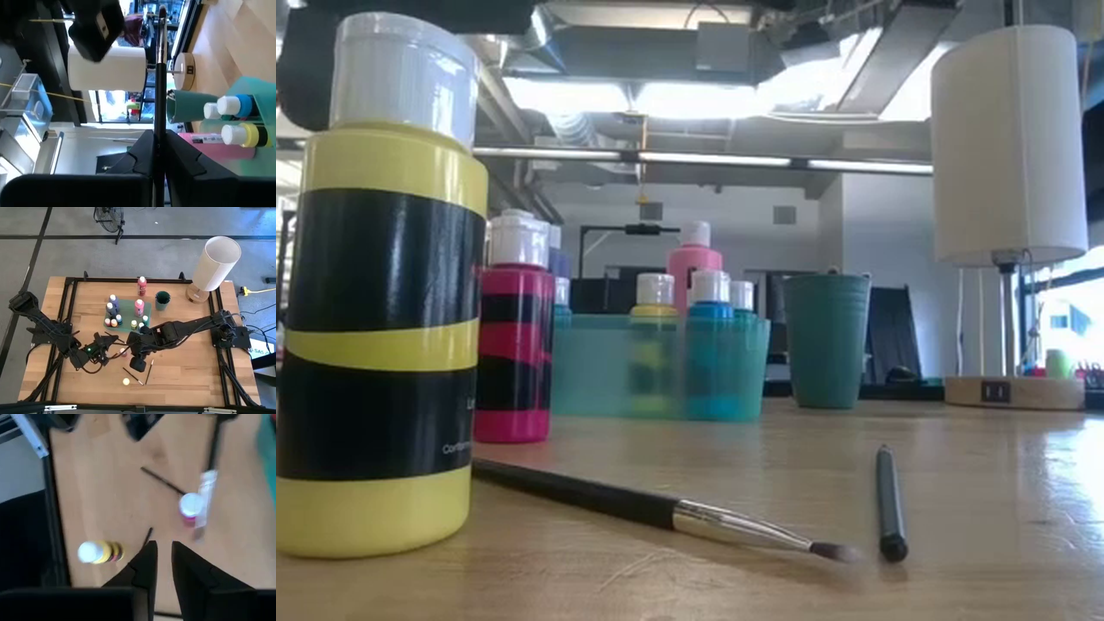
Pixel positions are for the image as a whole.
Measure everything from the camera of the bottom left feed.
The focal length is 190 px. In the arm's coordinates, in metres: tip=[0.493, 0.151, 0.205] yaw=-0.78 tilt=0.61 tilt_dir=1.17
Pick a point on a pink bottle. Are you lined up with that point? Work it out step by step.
Pink bottle: at (190, 506)
Going straight down, the gripper lands at: (187, 553)
Offset right in the picture ≈ 0.012 m
Offset up in the picture ≈ 0.054 m
Picture right, in the arm's axes = (cos(yaw), sin(yaw)) = (cos(-0.78), sin(-0.78)) = (0.711, -0.703)
Picture up, in the arm's axes = (-sin(yaw), cos(yaw)) = (0.703, 0.711)
Move = offset right × picture right + offset up × picture up = 0.012 × (0.711, -0.703) + 0.054 × (0.703, 0.711) = (0.046, 0.030) m
Goal = tip + move = (0.493, 0.151) + (0.046, 0.030) = (0.539, 0.181) m
Length of the move = √(0.046² + 0.030²) = 0.055 m
Lined up (within 0.02 m)? 0.055 ≥ 0.02, so no
